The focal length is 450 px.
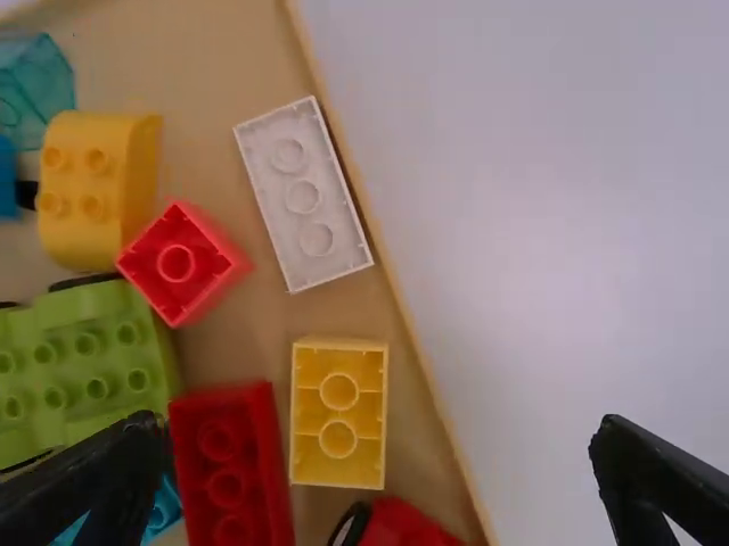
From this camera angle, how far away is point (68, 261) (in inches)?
6.47

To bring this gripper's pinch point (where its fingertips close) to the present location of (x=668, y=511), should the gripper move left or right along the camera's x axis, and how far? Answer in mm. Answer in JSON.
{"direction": "right", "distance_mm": 47}

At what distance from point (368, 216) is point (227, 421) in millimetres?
87

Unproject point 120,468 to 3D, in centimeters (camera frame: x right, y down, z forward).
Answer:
(-4.6, 3.4, 7.9)

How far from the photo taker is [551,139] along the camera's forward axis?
16.6cm

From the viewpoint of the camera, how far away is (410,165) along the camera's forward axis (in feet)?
0.558

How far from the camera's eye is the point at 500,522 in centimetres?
17.0

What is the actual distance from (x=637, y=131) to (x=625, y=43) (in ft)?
0.107

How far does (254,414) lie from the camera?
0.150 m

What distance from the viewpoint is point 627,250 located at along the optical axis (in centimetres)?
16.4

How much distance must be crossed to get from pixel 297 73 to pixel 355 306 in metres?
0.092

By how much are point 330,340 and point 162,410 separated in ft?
0.211

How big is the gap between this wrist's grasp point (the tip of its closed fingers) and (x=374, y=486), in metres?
0.062

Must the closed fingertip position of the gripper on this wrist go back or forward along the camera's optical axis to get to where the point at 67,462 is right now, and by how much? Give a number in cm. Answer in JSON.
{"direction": "back", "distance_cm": 2.6}

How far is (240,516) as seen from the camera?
152 millimetres

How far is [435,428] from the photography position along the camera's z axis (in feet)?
0.544

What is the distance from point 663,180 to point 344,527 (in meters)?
0.173

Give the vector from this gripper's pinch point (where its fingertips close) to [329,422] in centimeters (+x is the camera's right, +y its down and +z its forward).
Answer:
(-1.5, 1.4, 5.3)

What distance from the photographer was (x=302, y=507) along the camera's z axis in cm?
17.1

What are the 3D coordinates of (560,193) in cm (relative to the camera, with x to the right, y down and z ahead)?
(7.0, -3.1, 16.6)

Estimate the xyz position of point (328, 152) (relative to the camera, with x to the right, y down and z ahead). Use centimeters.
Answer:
(-1.6, -4.5, 15.9)

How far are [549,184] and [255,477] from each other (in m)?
0.150
